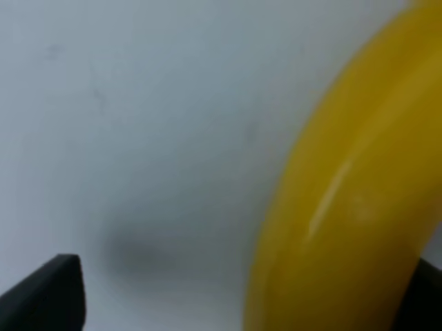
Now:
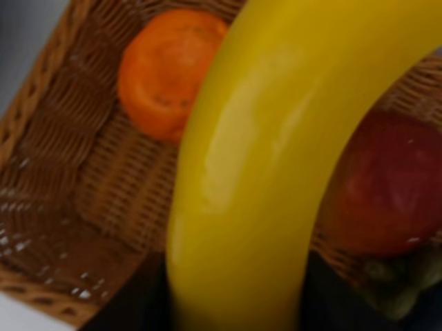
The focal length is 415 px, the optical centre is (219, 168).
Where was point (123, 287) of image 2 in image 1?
on the gripper
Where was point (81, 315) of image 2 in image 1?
out of view
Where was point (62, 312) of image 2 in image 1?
out of view
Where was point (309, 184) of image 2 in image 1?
moved
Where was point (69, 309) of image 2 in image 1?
out of view
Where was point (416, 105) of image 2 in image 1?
out of view
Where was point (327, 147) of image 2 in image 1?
moved
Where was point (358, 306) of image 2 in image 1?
on the gripper
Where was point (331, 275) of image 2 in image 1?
on the gripper
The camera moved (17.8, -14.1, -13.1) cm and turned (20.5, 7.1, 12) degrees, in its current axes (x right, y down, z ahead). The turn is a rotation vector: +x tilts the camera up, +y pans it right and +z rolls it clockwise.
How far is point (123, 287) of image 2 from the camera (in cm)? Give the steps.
In image 1: it moves with the camera, so can't triangulate
Depth ≈ 9.7 cm
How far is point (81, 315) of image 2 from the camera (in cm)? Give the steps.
In image 1: out of view, so can't triangulate
Depth ≈ 20.0 cm
